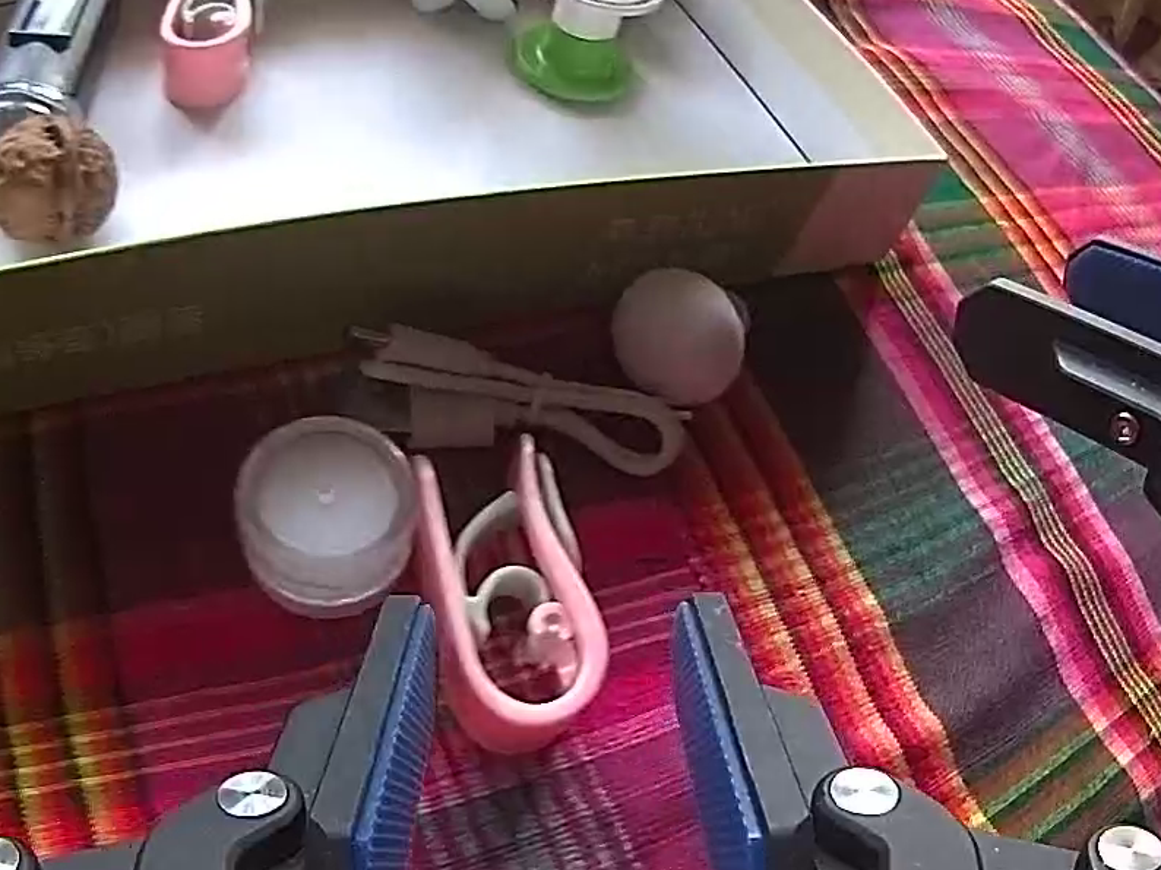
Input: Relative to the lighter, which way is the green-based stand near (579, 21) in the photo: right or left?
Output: Right.
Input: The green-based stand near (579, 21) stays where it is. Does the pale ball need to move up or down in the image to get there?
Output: Up.
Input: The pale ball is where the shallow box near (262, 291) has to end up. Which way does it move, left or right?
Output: Right.
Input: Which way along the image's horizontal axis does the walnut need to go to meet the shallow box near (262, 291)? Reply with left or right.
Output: Right.
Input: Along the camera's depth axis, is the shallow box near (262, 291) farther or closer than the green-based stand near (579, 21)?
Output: Closer.
